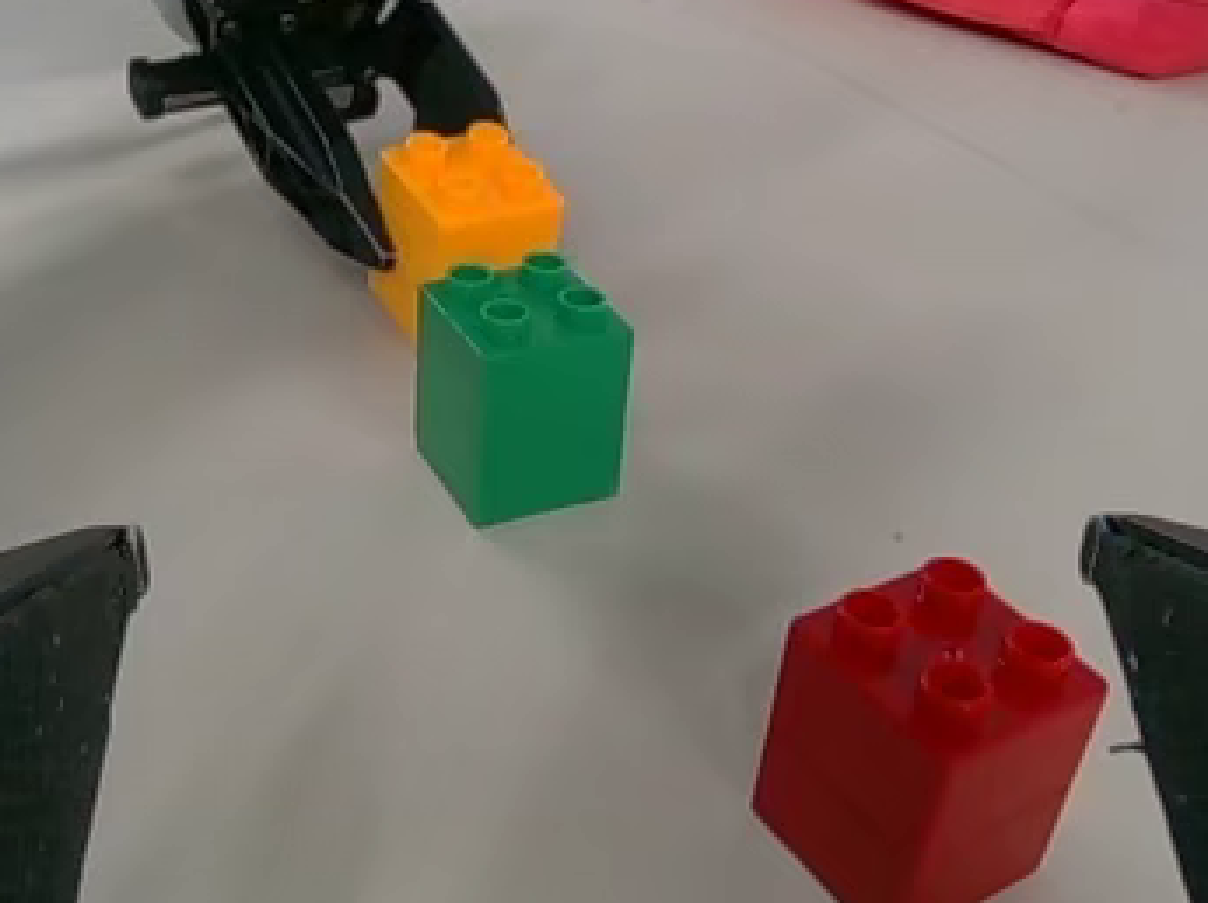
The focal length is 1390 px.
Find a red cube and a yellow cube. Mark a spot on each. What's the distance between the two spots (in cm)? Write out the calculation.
Red cube: pixel (933, 712), depth ≈ 17.6 cm
Yellow cube: pixel (463, 197), depth ≈ 29.4 cm
Offset in the image plane ≈ 11.0 cm
Depth offset = 29.4 - 17.6 = 11.8 cm
Total distance = √(offset in the image plane² + depth offset²) = √(11.0² + 11.8²) = 16.1 cm
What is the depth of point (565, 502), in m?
0.275
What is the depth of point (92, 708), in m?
0.093
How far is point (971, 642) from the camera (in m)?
0.191
